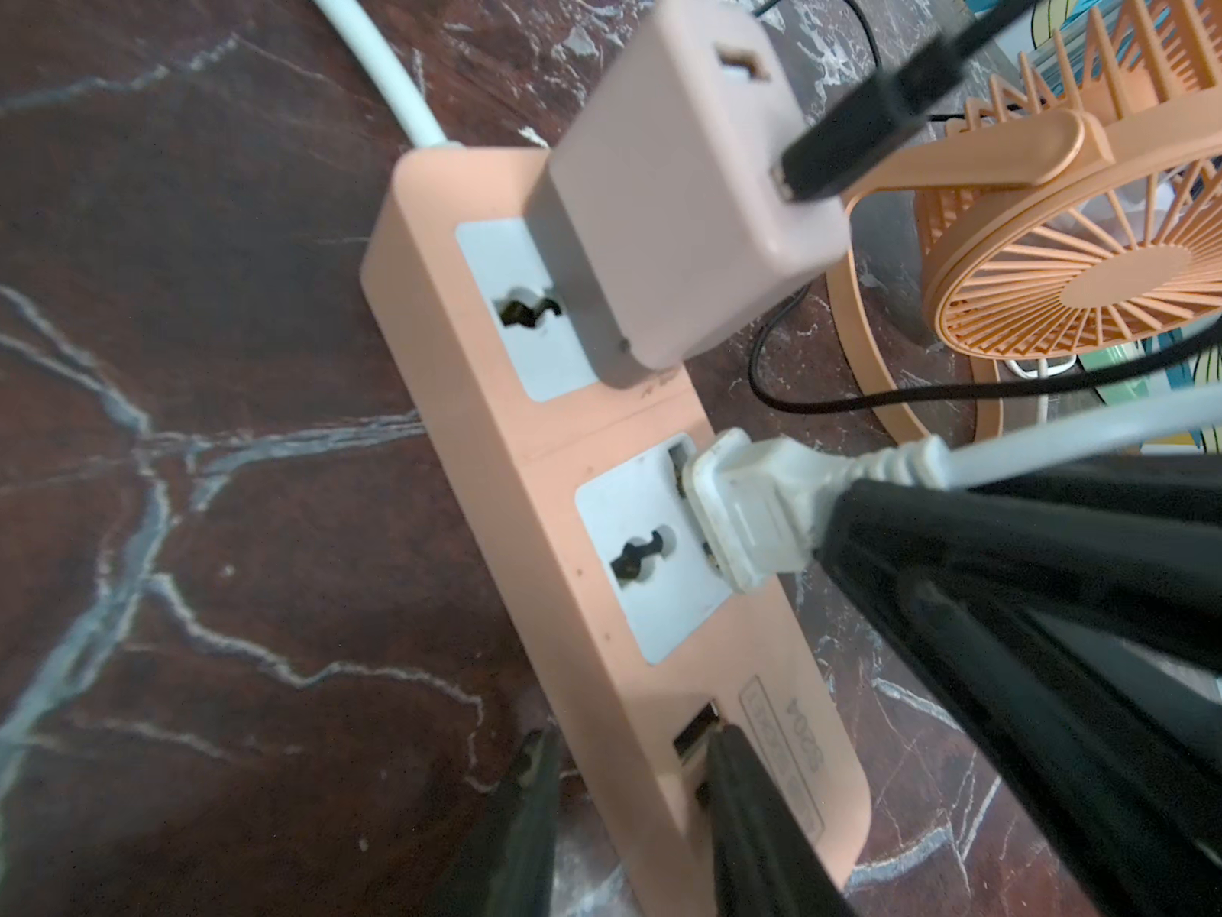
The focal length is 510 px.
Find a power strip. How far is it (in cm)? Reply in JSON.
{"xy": [659, 654], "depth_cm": 9.6}
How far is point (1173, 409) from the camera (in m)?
0.061
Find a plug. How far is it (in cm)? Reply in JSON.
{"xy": [674, 243], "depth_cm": 7.8}
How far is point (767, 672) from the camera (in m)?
0.109
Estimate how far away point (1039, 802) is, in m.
0.067
